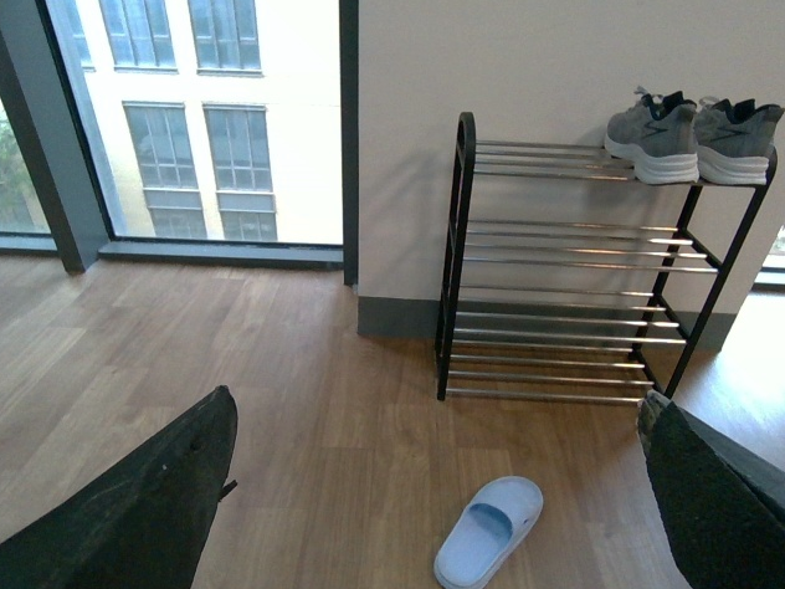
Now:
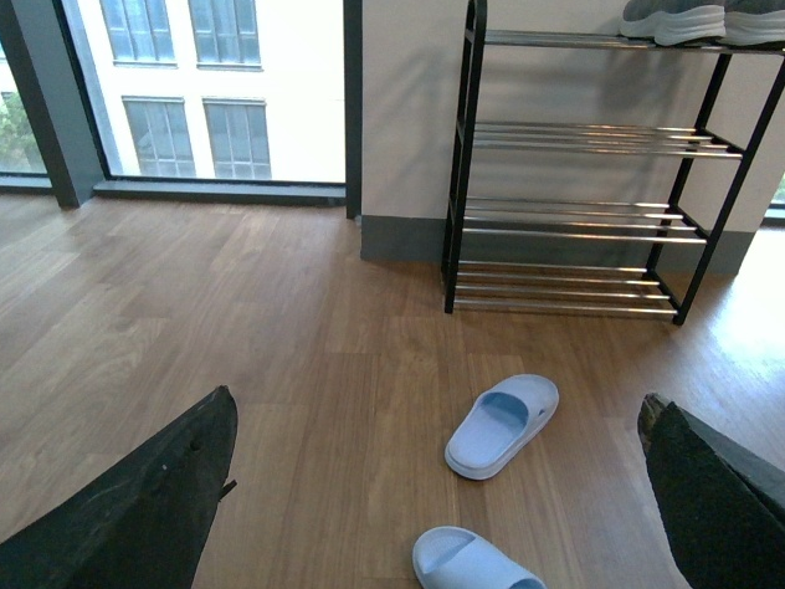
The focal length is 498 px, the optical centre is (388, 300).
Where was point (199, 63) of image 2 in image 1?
[199, 69]
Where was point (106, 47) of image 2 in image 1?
[106, 53]
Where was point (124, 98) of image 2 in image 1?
[125, 103]
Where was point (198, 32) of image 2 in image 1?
[198, 38]
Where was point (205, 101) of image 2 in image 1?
[205, 106]
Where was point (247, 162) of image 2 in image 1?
[247, 166]
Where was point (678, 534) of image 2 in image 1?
on the gripper
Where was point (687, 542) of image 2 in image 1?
on the gripper
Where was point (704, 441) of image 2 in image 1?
on the gripper
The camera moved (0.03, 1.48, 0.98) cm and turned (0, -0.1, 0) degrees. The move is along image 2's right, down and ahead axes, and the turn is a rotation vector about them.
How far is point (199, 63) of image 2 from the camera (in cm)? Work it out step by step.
In image 1: (199, 69)
Lens distortion: small
Corrected for the turn = (199, 69) rotated by (0, 0.1, 0) degrees = (200, 69)
Disparity in y = 69 − 63 = 6 px, too small to triangulate
Estimated depth ≈ 173.2 cm
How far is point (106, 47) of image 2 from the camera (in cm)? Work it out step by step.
In image 1: (106, 53)
Lens distortion: small
Corrected for the turn = (106, 53) rotated by (0, 0.1, 0) degrees = (107, 53)
Disparity in y = 53 − 47 = 6 px, too small to triangulate
Estimated depth ≈ 170.2 cm
